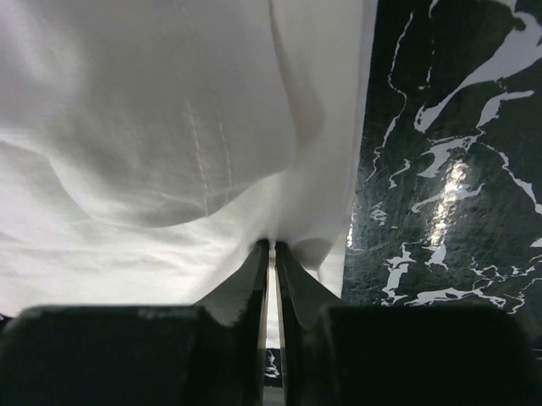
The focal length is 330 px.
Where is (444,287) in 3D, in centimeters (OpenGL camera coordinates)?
(8.4, -4.0, -16.2)

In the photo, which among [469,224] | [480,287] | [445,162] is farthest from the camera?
[480,287]

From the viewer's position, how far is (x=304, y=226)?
129mm

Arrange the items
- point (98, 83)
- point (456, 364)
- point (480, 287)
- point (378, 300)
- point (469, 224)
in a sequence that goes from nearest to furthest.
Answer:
1. point (456, 364)
2. point (98, 83)
3. point (469, 224)
4. point (480, 287)
5. point (378, 300)

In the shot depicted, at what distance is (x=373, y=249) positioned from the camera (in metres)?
0.14

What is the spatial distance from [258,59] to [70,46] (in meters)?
0.04

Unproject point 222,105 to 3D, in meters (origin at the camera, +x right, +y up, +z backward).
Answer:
(-0.014, 0.027, -0.089)

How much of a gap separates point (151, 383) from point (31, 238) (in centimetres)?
14.3

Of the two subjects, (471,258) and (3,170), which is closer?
(3,170)

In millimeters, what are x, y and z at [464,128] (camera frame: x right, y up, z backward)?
(54, 22, -93)

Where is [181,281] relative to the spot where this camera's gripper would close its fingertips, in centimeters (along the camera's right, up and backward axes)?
(-4.7, -2.0, -2.5)

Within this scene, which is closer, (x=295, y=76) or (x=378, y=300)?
(x=295, y=76)

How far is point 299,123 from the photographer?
9.5 cm

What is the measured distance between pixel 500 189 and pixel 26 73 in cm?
14.1

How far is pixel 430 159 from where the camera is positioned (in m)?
0.10

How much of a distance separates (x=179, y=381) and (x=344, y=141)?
83mm

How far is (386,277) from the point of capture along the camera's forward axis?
0.16m

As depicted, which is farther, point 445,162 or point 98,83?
point 445,162

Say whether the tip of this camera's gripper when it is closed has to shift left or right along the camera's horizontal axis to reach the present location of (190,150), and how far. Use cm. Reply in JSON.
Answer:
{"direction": "left", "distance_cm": 2.3}

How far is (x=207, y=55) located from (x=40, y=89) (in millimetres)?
45

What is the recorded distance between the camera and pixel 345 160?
106mm

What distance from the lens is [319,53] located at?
0.08 meters

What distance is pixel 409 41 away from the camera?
0.253ft

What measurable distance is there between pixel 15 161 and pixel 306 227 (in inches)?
3.99

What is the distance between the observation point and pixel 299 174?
4.33 inches

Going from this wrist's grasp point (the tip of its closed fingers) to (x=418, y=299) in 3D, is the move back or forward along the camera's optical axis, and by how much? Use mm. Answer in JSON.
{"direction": "forward", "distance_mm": 26}

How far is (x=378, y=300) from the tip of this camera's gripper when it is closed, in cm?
7.5
